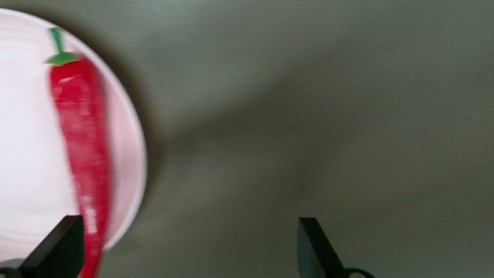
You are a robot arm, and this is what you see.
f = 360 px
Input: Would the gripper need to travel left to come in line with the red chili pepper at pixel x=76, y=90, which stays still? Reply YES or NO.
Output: YES
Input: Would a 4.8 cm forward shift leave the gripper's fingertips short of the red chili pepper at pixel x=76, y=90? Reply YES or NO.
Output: YES
